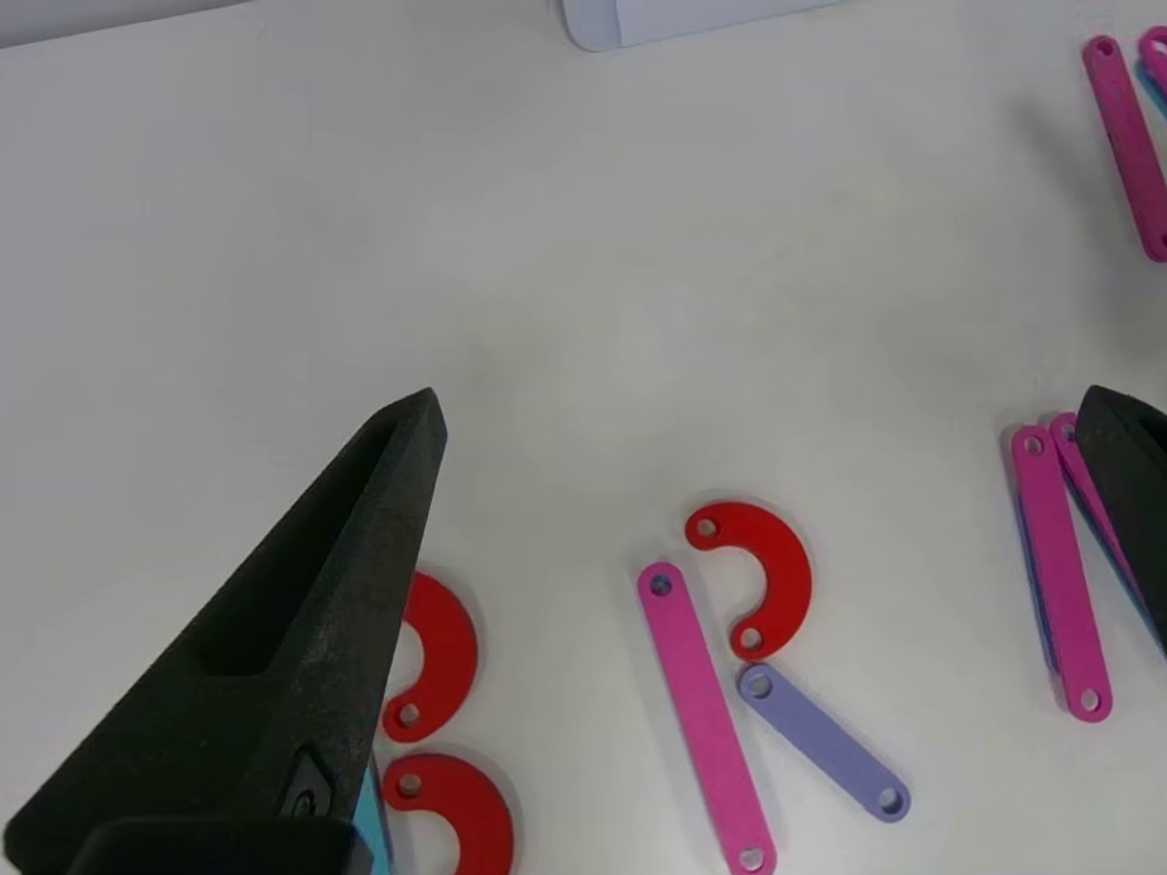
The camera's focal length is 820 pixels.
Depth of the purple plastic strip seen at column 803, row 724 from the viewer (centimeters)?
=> Around 33.8 cm.
